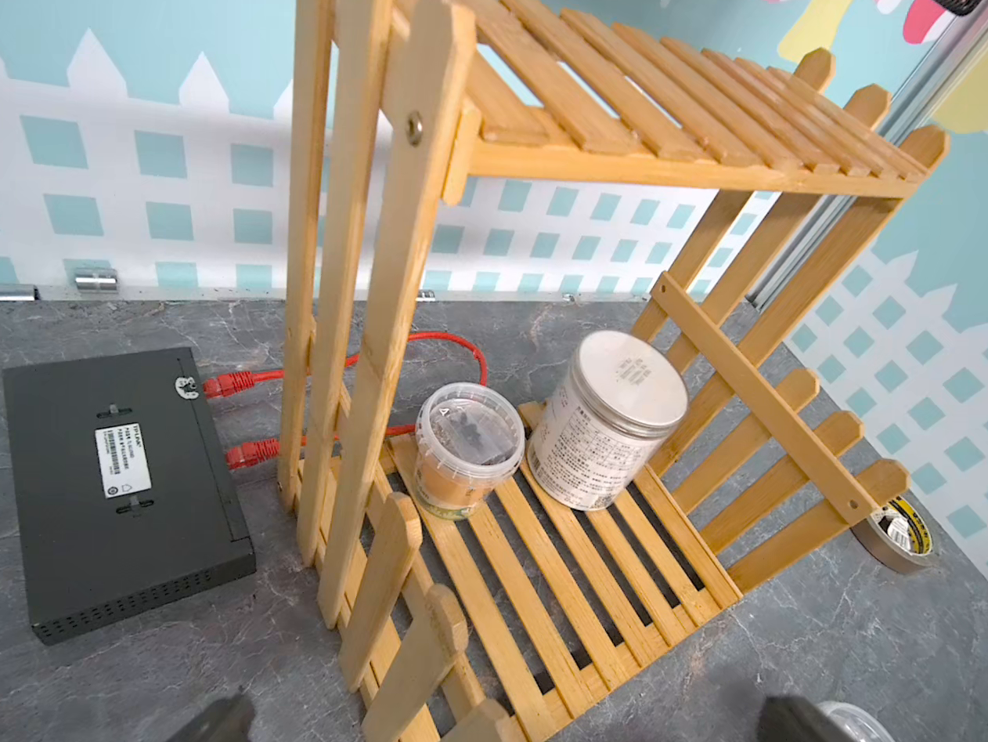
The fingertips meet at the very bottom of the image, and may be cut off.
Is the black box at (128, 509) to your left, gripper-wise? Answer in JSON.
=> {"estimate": true}
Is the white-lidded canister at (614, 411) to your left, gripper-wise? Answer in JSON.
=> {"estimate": false}
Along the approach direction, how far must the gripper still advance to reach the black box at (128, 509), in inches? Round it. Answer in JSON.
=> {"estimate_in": 7}
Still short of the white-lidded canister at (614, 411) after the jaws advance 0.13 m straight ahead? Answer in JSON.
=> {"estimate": true}
